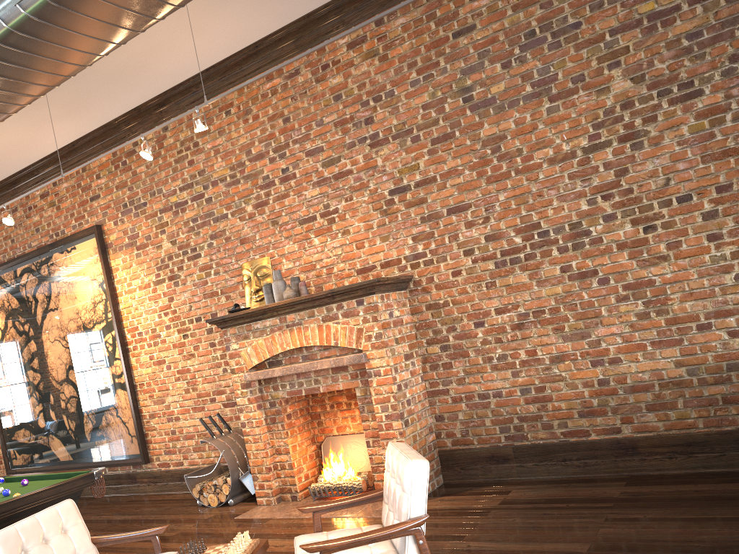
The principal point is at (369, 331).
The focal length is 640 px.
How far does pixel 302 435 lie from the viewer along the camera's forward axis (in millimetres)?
6328

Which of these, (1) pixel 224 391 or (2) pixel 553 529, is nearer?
(2) pixel 553 529

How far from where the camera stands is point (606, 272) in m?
4.87

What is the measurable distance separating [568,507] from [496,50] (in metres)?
3.56

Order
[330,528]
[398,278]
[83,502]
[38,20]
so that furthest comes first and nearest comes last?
[83,502]
[398,278]
[330,528]
[38,20]

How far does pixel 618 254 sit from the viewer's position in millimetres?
4811

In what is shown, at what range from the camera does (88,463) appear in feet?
27.8

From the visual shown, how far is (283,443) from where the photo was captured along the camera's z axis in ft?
20.2

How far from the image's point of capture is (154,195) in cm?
734

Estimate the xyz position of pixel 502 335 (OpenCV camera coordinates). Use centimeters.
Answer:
(111, 3, 536)

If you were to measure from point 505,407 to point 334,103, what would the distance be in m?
3.18

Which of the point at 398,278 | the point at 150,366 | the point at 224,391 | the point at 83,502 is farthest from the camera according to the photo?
the point at 83,502

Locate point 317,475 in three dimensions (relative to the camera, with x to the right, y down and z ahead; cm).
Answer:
(-53, 144, 642)

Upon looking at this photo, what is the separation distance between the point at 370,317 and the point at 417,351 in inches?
25.9

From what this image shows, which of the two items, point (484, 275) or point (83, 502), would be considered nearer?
point (484, 275)

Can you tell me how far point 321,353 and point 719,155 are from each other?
11.4ft

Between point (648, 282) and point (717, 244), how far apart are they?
51 cm

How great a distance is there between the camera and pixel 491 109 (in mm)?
5190

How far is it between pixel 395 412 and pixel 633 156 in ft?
8.81

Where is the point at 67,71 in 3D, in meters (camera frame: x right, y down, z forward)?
(-2.10, -1.81, 4.46)

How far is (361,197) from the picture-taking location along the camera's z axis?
5.91 meters

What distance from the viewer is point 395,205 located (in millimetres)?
5743
